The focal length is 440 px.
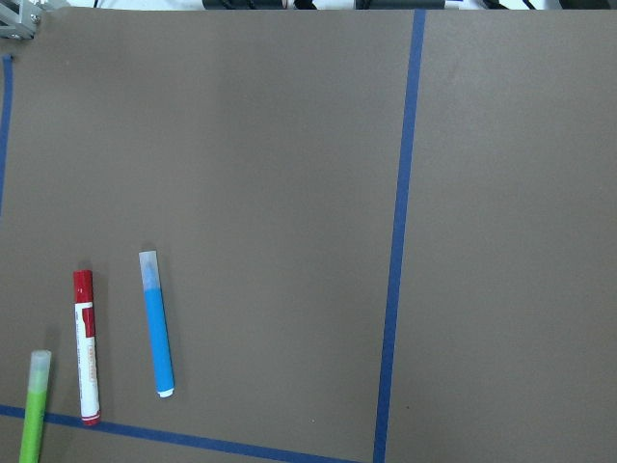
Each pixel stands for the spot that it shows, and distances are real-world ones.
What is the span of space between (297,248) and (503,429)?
0.759ft

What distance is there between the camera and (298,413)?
39.7 centimetres

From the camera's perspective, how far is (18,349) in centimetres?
44.2

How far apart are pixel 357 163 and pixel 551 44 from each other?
19.0 centimetres

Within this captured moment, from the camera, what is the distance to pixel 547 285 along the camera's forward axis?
1.212 ft

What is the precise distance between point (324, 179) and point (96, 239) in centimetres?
22.9

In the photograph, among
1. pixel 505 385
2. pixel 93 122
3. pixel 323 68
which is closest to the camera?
pixel 505 385

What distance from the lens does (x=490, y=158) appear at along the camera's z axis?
14.93 inches

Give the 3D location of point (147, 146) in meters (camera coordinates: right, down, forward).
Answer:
(-0.154, -0.080, 0.426)

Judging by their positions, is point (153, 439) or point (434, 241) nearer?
point (434, 241)

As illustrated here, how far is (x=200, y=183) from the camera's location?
1.370 ft

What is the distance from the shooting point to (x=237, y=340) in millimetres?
408

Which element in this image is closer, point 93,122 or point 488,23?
point 488,23

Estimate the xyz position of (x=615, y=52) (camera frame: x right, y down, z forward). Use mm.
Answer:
(254, -147, 366)

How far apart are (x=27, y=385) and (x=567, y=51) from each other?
58.6 centimetres

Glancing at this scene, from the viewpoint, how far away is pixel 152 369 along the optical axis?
42.0 centimetres

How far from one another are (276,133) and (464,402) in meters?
0.287

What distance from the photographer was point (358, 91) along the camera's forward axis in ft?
1.306

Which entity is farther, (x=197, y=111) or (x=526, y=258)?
(x=197, y=111)

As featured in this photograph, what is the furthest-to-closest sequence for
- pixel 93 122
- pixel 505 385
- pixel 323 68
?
pixel 93 122, pixel 323 68, pixel 505 385

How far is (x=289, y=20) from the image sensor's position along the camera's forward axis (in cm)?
40.9

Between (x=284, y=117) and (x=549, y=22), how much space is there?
0.239m

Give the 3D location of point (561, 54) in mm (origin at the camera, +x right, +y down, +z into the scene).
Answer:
(213, -148, 373)
